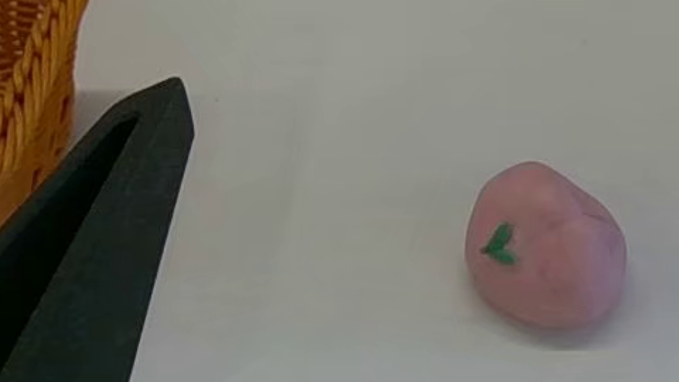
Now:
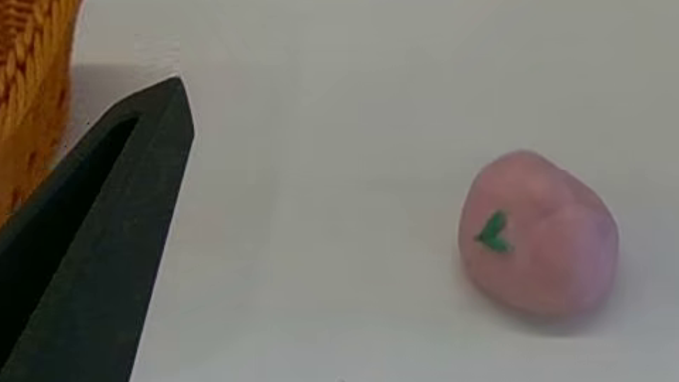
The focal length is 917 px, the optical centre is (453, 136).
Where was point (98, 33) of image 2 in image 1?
[98, 54]
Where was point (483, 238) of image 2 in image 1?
[489, 250]
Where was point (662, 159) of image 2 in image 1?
[669, 168]
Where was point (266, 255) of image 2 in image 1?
[272, 269]
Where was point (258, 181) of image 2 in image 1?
[263, 194]
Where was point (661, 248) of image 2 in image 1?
[669, 258]
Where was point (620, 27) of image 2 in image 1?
[625, 34]
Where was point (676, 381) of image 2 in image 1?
out of view
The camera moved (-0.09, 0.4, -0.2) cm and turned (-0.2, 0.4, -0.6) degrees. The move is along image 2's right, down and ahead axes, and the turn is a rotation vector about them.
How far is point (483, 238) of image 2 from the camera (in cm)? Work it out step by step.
Same point in image 1: (489, 250)
Lens distortion: small
Corrected for the turn = (489, 250) rotated by (0.2, -0.4, 0.6) degrees = (481, 247)
Shift in y = 247 - 238 = 9 px, too small to triangulate
Estimated depth: about 34.6 cm
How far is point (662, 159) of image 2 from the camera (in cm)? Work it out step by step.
Same point in image 1: (669, 168)
Lens distortion: small
Corrected for the turn = (669, 168) rotated by (0.2, -0.4, 0.6) degrees = (662, 167)
Shift in y = 167 - 159 = 8 px, too small to triangulate
Estimated depth: about 43.0 cm
